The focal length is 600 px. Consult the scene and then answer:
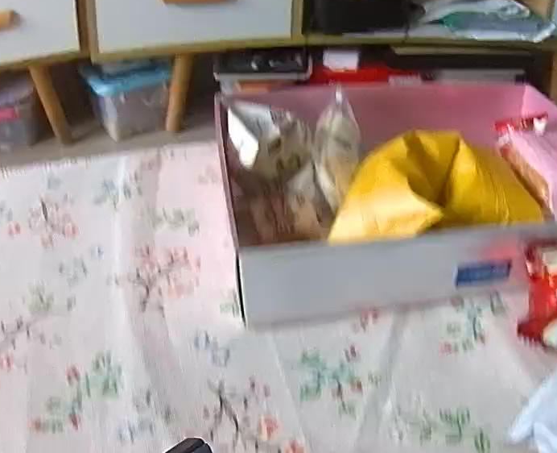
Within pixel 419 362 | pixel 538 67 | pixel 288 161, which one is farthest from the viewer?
pixel 538 67

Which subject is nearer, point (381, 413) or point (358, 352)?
point (381, 413)

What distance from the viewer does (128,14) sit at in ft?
3.385

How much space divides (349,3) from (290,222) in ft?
2.834

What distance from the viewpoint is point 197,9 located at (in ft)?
3.454

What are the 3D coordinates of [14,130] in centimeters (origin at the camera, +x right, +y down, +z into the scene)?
(-55.0, -20.6, 115.4)

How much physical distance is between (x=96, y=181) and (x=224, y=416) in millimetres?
231

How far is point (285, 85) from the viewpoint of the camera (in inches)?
45.95

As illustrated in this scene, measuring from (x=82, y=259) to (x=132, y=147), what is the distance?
0.865 metres

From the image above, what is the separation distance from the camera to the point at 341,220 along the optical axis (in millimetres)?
317

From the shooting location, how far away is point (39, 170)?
1.438 feet

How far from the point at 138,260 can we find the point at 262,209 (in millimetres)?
79

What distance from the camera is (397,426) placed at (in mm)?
248

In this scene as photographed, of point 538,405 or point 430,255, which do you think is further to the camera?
point 430,255

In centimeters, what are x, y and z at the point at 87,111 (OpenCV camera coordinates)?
(-41.4, -24.9, 123.2)

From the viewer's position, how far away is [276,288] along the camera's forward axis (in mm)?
287

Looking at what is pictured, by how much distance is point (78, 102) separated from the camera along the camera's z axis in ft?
3.971

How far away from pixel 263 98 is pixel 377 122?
9.1 cm

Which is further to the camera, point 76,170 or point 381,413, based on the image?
point 76,170

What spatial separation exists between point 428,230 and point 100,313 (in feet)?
0.591

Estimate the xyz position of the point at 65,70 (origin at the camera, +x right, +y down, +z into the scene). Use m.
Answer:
(-0.437, -0.318, 1.138)

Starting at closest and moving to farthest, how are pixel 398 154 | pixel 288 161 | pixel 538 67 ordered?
1. pixel 398 154
2. pixel 288 161
3. pixel 538 67

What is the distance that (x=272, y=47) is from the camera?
3.851 ft
